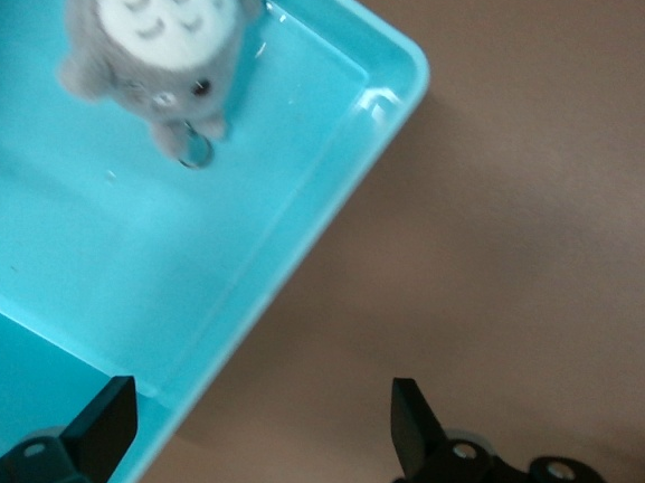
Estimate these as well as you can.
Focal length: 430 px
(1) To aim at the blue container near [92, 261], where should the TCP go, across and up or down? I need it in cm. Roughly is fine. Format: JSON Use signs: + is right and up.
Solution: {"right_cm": -14, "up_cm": 3}
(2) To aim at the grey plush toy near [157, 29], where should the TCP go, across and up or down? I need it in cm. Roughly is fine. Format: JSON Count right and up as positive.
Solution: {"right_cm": -5, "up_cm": 15}
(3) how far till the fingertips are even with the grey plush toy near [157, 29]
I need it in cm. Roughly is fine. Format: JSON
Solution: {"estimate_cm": 4}
